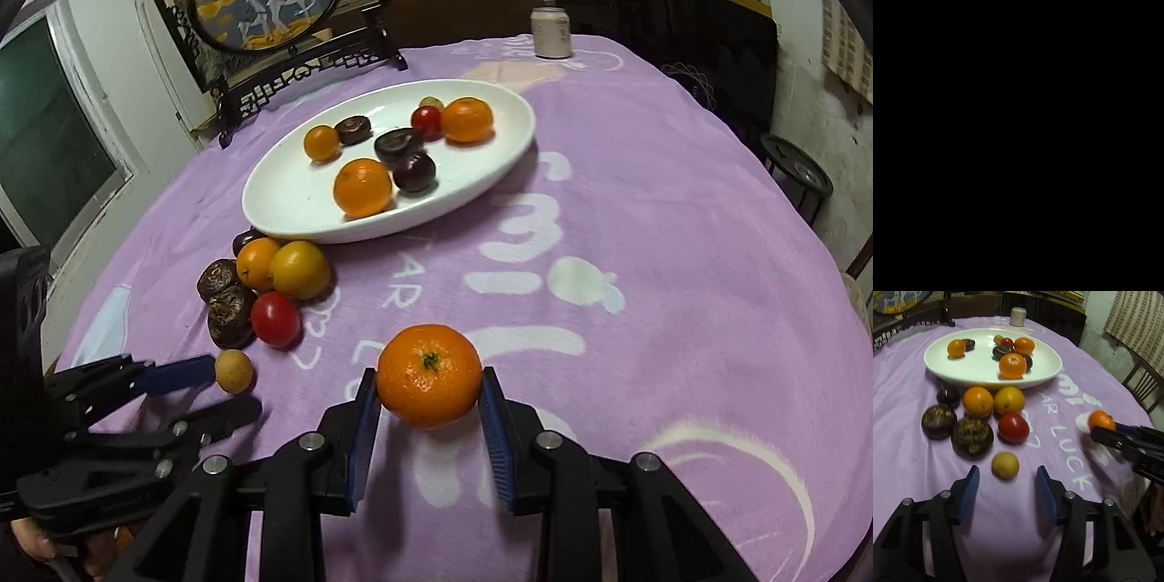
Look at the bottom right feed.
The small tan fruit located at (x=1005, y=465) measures 1.0 inches across.
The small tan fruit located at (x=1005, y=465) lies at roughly 4.5 inches from the camera.
